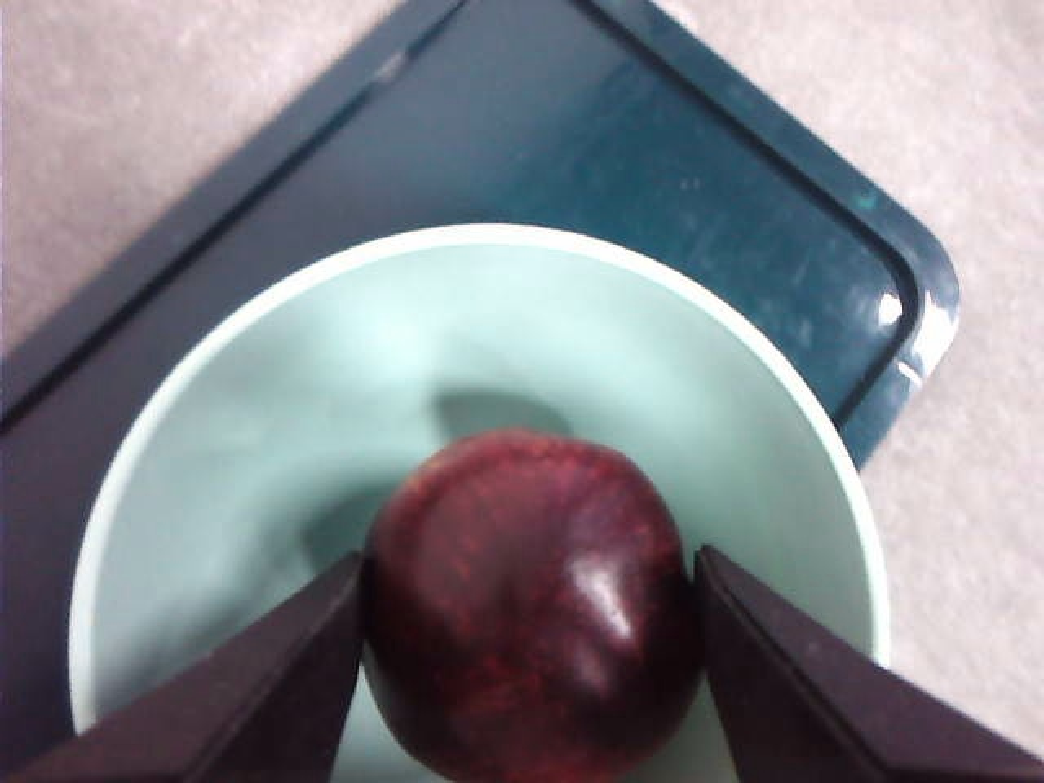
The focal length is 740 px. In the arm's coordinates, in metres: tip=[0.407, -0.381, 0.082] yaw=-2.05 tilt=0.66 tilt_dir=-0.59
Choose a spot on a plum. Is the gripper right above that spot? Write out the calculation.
Plum: pixel (530, 628)
Going straight down, the gripper lands at: (540, 570)
Error right in the image: about -0.003 m
Error up in the image: about -0.008 m
Image right, in the arm's axes = (cos(yaw), sin(yaw)) = (cos(-2.05), sin(-2.05)) = (-0.461, -0.887)
Image up, in the arm's axes = (-sin(yaw), cos(yaw)) = (0.887, -0.461)
Move = error right * image right + error up * image up = -0.003 * (-0.461, -0.887) + (-0.008) * (0.887, -0.461) = (-0.006, 0.006) m
Target = tip + move = (0.407, -0.381) + (-0.006, 0.006) = (0.401, -0.375) m
Length of the move = sqrt((-0.006)^2 + 0.006^2) = 0.008 m
Lined up (within 0.02 m)? 0.008 < 0.02, so yes
